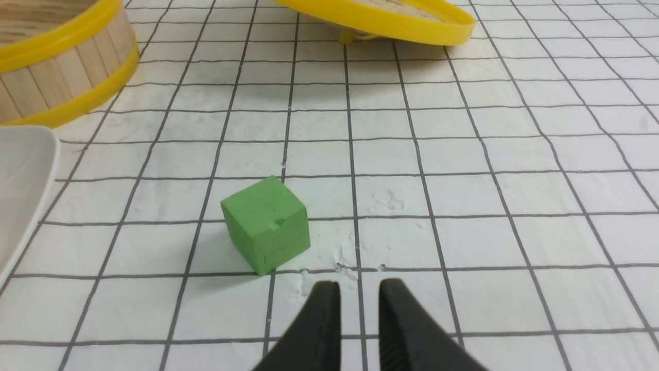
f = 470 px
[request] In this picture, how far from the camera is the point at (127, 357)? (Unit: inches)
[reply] 8.3
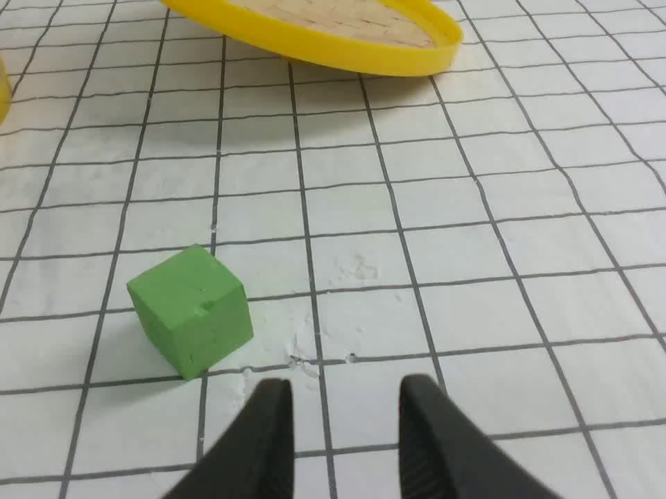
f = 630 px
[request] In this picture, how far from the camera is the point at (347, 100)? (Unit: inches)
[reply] 15.3
